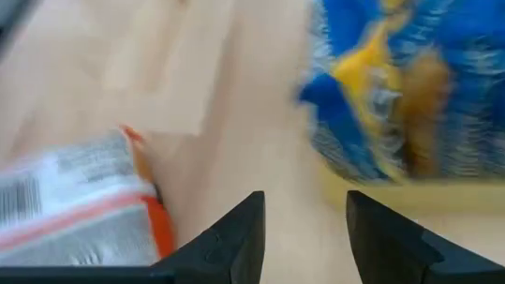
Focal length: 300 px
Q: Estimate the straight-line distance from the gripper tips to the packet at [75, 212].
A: About 130 mm.
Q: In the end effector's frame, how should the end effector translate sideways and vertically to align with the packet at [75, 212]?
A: Left by 119 mm and down by 31 mm.
